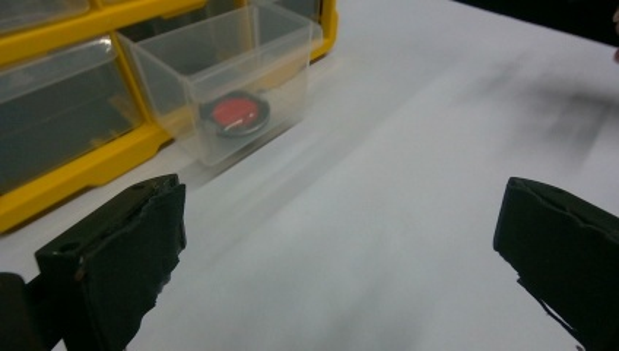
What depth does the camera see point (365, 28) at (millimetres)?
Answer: 479 millimetres.
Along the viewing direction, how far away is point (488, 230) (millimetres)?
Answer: Around 247 millimetres.
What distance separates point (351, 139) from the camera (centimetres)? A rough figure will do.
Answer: Maybe 31 centimetres.
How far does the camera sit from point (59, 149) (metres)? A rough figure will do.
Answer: Looks like 0.24 metres.
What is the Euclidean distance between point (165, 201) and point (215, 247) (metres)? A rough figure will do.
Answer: About 0.16 metres.
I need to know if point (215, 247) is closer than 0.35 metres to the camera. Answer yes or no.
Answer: yes
